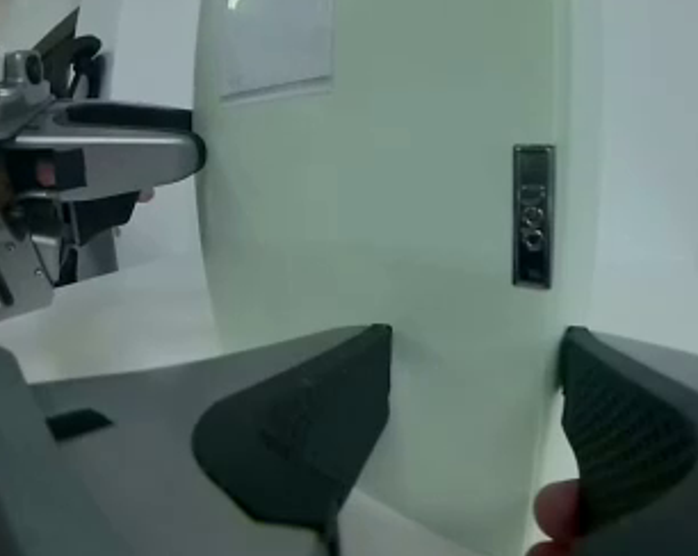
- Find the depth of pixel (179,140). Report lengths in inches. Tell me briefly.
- Pixel (179,140) has a depth from the camera of 6.6 inches.
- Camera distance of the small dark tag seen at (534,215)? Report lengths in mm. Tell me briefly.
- From the lens, the small dark tag seen at (534,215) is about 71 millimeters away.
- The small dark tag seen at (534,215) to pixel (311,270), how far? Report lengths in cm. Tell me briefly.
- The Euclidean distance from the small dark tag seen at (534,215) to pixel (311,270) measures 8.2 centimeters.
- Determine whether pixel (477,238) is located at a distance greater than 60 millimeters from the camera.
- Yes
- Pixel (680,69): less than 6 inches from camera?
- No
